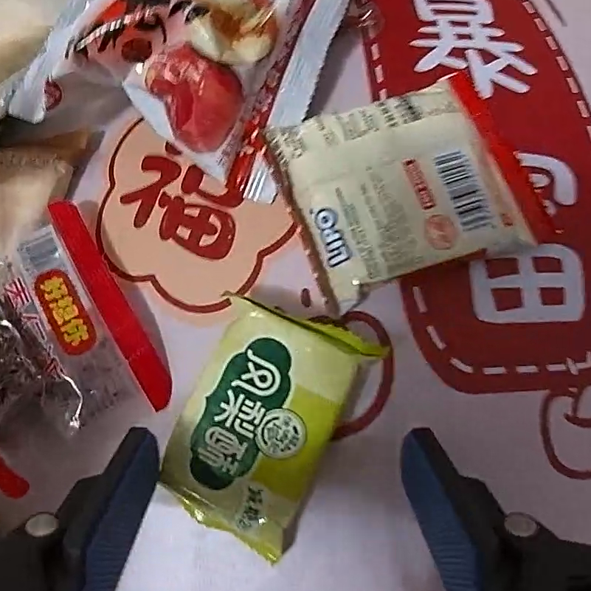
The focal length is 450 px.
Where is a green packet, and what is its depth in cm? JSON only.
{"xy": [255, 426], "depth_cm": 11.8}
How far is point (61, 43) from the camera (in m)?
0.129
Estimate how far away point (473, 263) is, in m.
0.135
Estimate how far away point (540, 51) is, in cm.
14.9
